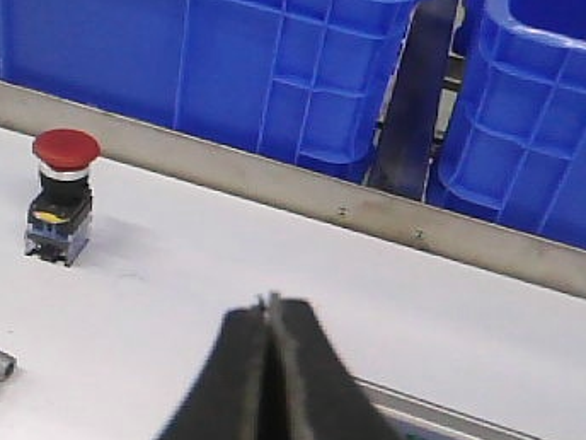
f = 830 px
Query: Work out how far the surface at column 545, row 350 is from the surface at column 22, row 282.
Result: The distance is about 12.3 in.
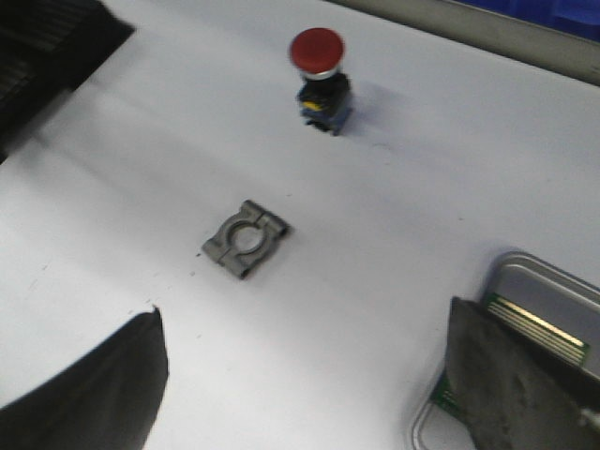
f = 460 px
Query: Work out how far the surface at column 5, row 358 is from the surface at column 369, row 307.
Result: The distance is about 10.1 in.
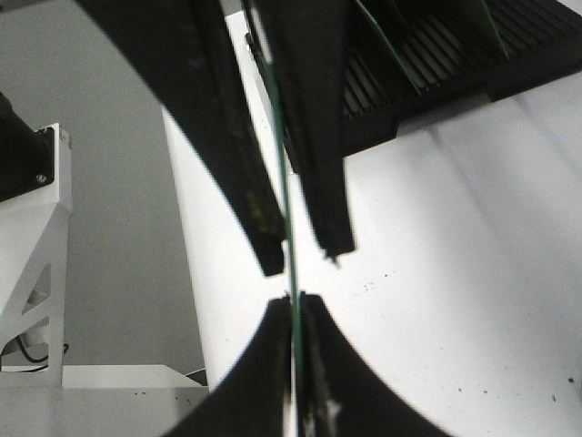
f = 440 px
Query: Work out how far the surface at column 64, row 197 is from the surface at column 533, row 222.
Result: The distance is about 14.5 in.
